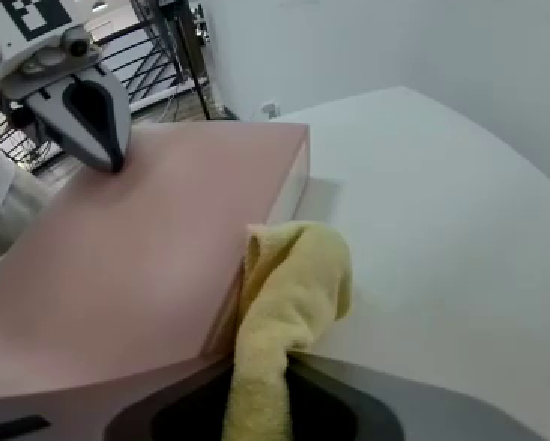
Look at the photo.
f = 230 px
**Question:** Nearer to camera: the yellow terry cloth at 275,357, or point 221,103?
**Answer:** the yellow terry cloth at 275,357

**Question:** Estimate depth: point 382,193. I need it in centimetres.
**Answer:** around 21.5 cm

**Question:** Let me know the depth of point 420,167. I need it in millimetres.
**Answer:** around 236 mm

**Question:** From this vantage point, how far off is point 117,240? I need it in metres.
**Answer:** around 0.130 m

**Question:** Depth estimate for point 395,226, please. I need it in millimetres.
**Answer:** around 188 mm

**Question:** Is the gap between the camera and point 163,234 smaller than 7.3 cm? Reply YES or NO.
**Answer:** NO

